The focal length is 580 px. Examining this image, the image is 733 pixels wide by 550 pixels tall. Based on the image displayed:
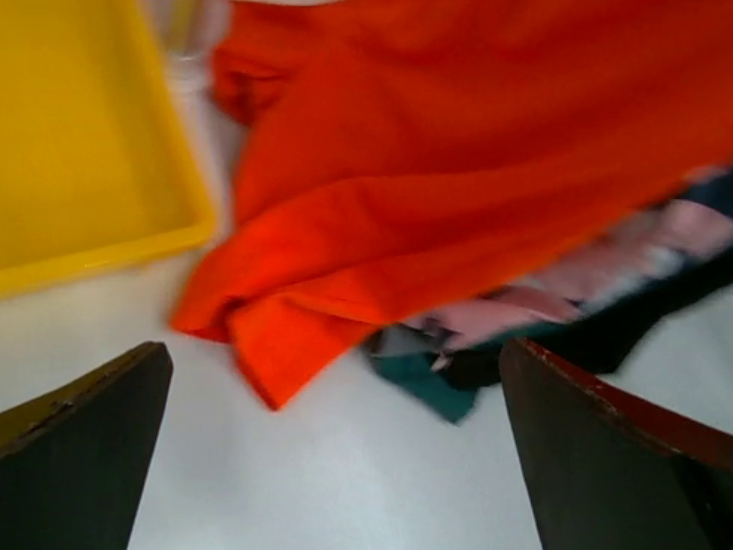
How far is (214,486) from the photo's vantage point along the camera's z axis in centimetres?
36.5

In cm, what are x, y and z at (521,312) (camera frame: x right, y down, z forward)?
(9.3, 2.3, 35.5)

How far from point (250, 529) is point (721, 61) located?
355 mm

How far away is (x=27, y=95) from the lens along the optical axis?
394mm

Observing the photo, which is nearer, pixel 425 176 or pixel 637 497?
pixel 637 497

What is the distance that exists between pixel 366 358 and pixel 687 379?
34.1 cm

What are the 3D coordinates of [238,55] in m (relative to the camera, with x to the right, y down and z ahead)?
(-0.083, -0.142, 0.370)

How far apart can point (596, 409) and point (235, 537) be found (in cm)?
32.5

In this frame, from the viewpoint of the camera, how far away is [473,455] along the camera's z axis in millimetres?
450

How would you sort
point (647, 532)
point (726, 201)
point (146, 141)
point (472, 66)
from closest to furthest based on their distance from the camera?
point (647, 532), point (726, 201), point (472, 66), point (146, 141)

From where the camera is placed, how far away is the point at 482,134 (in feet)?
1.097

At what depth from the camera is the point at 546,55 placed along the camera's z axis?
0.301 metres

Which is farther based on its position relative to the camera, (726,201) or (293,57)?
(293,57)

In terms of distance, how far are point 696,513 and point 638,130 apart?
23.4 cm

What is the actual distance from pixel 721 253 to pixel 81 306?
373 mm

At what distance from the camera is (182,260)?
399 millimetres

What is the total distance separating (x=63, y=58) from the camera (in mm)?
412

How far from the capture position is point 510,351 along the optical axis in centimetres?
14.5

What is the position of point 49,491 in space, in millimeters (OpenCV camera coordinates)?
(-49, 33, 86)

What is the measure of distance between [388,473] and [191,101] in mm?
300

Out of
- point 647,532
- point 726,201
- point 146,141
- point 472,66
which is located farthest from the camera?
point 146,141

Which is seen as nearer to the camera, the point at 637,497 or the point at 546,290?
the point at 637,497

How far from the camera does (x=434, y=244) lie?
14.43 inches
